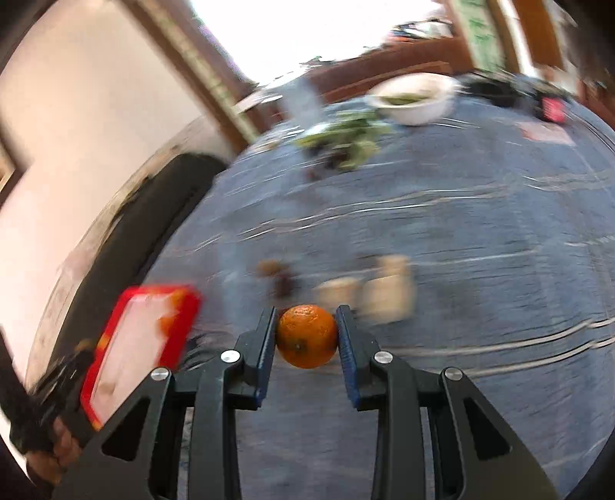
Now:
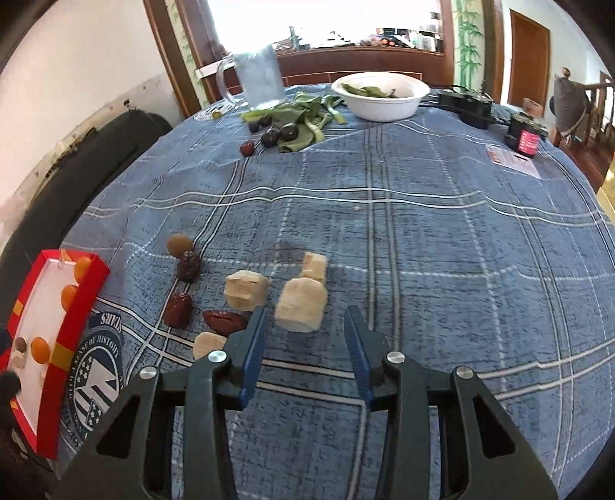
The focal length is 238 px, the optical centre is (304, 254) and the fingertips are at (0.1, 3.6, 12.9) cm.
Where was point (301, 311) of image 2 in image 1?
[385, 303]
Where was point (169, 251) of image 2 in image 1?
[259, 275]
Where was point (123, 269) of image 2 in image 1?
[217, 296]
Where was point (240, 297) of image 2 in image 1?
[334, 302]
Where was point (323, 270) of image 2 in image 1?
[397, 269]
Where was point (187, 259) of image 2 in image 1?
[280, 279]
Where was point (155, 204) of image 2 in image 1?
[234, 237]
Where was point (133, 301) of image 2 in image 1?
[232, 321]
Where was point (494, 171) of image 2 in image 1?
[528, 148]
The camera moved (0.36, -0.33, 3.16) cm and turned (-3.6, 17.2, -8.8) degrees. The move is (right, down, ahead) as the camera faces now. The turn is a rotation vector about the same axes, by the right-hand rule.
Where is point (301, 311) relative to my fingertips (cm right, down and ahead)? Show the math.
Match in image 1: (385, 303)
Lens distortion: too large to triangulate
Estimated depth: about 12.2 cm
Right of the camera = (x - centre x) * depth / focal length = (301 - 304) * 12.2 / 238 = -0.2 cm
Down from the camera = (y - centre y) * depth / focal length = (311 - 254) * 12.2 / 238 = 2.9 cm
From the fingertips = (right, down, depth) - fingertips = (-0.2, 2.9, 12.2) - (0.1, 3.6, 12.9) = (-0.3, -0.7, -0.7) cm
Between the fingers? yes
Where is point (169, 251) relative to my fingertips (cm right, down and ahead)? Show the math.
Match in image 1: (259, 275)
Lens distortion: too large to triangulate
Estimated depth: about 18.4 cm
Right of the camera: about -11.9 cm
Down from the camera: about -0.2 cm
From the fingertips = (right, down, depth) - fingertips = (-11.9, -0.2, 18.4) - (0.1, 3.6, 12.9) = (-12.0, -3.8, 5.5) cm
Between the fingers? no
